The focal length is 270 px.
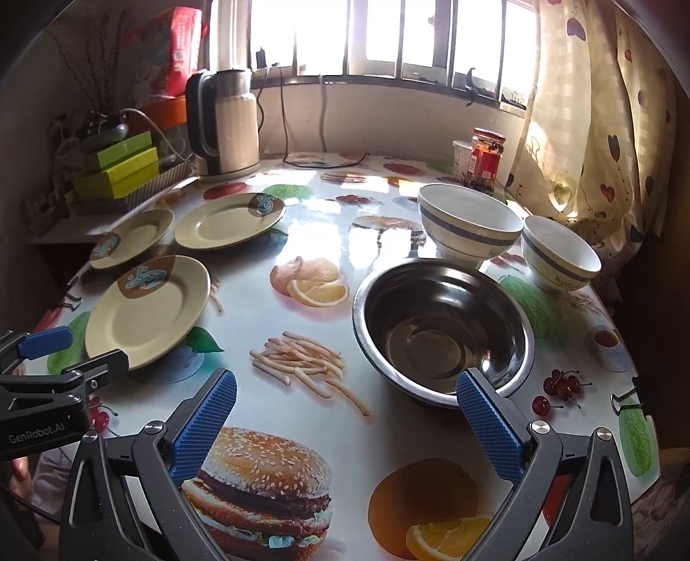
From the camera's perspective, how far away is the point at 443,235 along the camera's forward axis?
21.4 centimetres

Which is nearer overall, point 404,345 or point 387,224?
point 404,345

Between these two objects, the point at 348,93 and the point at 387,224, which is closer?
the point at 387,224

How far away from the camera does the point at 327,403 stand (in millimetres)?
157

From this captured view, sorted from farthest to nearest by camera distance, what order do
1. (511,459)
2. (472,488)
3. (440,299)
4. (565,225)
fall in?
1. (565,225)
2. (440,299)
3. (472,488)
4. (511,459)

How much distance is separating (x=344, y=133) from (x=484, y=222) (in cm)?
54.1

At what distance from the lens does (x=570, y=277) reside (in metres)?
0.192

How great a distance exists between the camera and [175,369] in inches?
6.51

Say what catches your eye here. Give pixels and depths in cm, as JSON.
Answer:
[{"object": "shiny round steel bowl", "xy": [444, 332], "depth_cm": 19.8}]

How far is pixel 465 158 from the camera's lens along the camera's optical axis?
1.526 feet

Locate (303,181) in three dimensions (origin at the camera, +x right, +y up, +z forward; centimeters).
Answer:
(-7.3, 20.0, 44.3)

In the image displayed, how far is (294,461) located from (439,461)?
85 mm

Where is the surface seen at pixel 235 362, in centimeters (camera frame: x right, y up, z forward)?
(-7.9, -5.0, 17.6)

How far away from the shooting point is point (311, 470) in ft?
0.409

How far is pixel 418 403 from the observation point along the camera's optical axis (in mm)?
158

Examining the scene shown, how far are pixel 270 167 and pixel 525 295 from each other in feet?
1.750

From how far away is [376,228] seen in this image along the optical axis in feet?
1.047

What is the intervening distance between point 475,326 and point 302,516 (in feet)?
0.599
